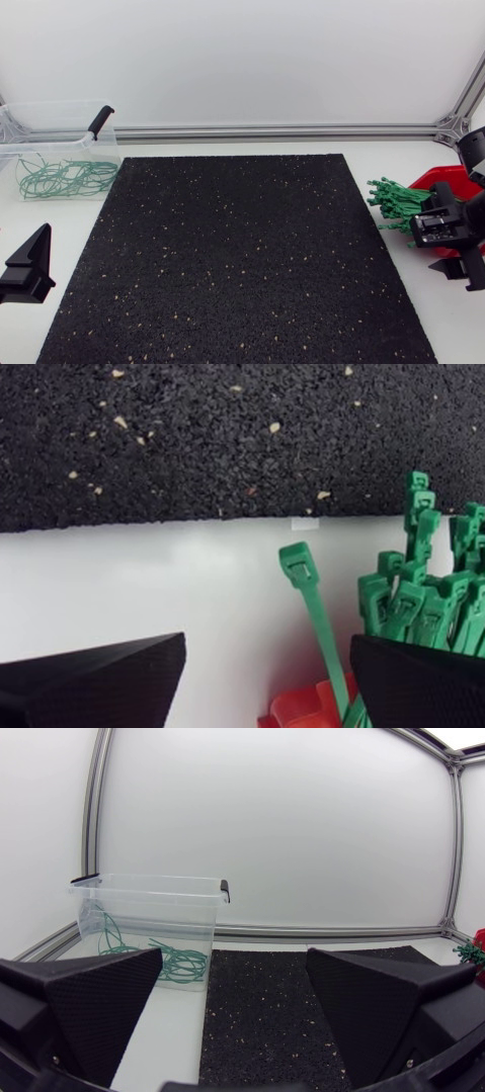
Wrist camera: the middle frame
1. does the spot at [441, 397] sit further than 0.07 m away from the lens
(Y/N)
Y
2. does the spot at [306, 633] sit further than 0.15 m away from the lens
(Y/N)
Y
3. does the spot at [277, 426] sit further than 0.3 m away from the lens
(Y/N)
N
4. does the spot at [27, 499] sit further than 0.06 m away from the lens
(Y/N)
Y
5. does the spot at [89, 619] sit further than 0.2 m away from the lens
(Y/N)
N
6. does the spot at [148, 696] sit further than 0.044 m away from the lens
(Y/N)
Y
